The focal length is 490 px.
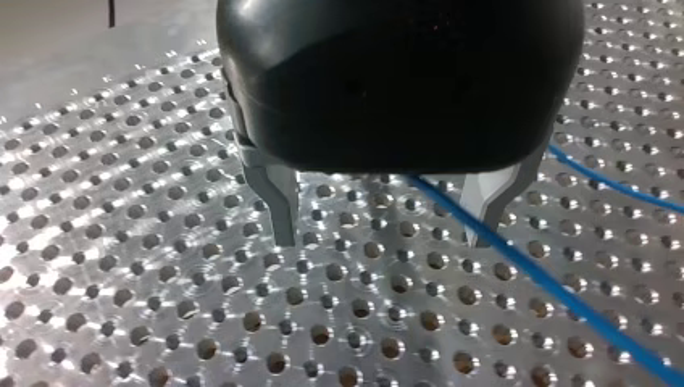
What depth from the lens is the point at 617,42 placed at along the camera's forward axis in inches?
11.78

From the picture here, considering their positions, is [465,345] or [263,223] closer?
[465,345]

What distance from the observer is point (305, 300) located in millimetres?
205

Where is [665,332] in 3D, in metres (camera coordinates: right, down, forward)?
(0.125, 0.049, 0.193)

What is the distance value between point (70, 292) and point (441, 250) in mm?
161

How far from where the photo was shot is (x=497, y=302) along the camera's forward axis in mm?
206

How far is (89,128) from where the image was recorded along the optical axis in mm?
267

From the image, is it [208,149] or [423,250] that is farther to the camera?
[208,149]

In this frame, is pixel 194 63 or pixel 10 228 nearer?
pixel 10 228

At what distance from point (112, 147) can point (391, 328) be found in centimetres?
17.4

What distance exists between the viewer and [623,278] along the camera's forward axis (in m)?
0.207

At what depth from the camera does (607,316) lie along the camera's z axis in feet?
0.647

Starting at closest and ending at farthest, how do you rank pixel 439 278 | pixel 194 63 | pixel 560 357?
pixel 560 357 < pixel 439 278 < pixel 194 63

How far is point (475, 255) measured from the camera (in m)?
0.216

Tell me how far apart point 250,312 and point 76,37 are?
254 millimetres

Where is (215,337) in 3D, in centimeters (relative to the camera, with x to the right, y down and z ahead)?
(-5.3, 5.2, 19.7)

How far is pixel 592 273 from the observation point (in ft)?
0.685

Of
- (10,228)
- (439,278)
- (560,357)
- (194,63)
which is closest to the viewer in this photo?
(560,357)

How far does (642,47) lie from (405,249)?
206 millimetres

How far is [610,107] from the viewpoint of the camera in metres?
0.270

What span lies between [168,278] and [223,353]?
1.75 inches

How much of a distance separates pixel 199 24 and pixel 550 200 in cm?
24.2

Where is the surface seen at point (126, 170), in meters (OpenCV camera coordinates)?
(-0.112, -0.020, 0.250)
